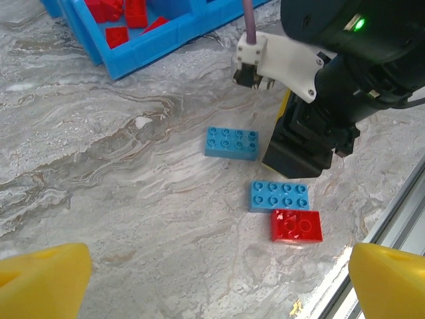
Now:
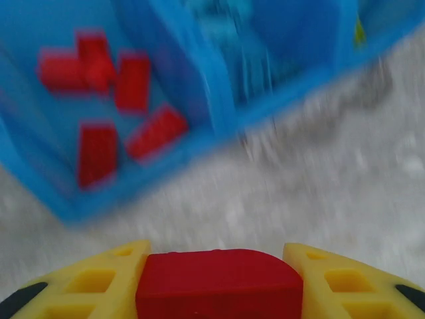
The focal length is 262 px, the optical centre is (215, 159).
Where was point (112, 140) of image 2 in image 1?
[127, 35]
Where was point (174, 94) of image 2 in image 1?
[164, 8]
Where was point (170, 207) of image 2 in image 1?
[171, 76]
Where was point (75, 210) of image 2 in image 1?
[111, 51]
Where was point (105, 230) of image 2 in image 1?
[129, 91]
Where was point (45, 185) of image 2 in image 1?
[95, 23]
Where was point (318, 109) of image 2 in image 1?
[267, 18]
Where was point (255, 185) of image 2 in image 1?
[229, 60]
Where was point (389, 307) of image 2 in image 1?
on the gripper
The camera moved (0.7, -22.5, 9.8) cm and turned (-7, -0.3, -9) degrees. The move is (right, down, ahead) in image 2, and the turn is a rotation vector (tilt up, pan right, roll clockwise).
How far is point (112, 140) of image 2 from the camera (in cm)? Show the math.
Match in image 1: (127, 35)
Lens distortion: small
Without the rotation = (127, 35) rotated by (7, 0.3, 9) degrees = (147, -20)
Shift in y = -20 − 140 = -160 px
Pixels from centre = -20 − 159 = -179 px
Depth = (focal length × move down − pixels from centre × move ahead) ÷ shift = (262 × (-22.5) − (-179) × 9.8) ÷ (-160) = (-5895 − (-1754.2)) ÷ (-160) = -4140.8 ÷ (-160) = 25.9 cm
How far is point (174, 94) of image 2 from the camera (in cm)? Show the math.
Match in image 1: (164, 8)
Lens distortion: small
Without the rotation = (164, 8) rotated by (7, 0.3, 9) degrees = (190, -45)
Shift in y = -45 − 94 = -139 px
Pixels from centre = -45 − 159 = -204 px
Depth = (focal length × move down − pixels from centre × move ahead) ÷ shift = (262 × (-22.5) − (-204) × 9.8) ÷ (-139) = (-5895 − (-1999.2)) ÷ (-139) = -3895.8 ÷ (-139) = 28.0 cm
